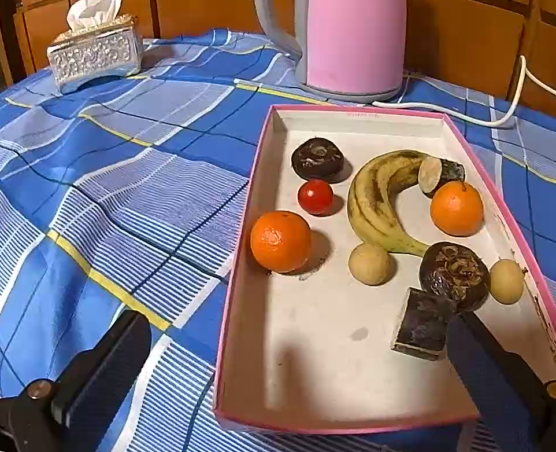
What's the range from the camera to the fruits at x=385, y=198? 24.0 cm
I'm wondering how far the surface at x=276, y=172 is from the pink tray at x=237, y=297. 13.7 cm
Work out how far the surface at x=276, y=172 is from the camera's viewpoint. 30.1 cm
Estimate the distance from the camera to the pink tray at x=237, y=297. 19.5 cm
